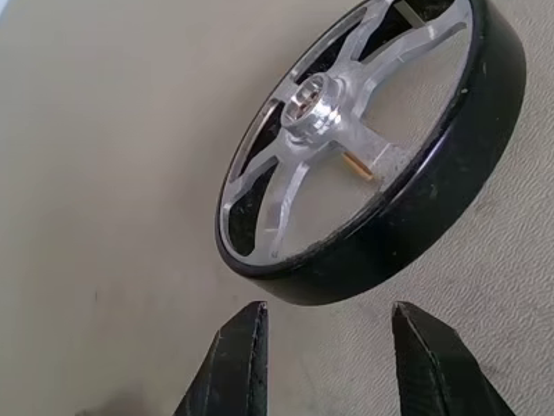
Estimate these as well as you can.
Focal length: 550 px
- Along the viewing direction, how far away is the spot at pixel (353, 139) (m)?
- 0.135 m
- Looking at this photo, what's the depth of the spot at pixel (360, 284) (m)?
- 0.123 m
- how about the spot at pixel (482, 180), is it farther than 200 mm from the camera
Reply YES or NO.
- NO
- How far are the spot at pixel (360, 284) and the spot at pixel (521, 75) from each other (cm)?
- 5.6 cm
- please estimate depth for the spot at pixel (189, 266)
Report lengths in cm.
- 20.0 cm
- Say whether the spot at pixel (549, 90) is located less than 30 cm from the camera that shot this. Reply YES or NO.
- YES
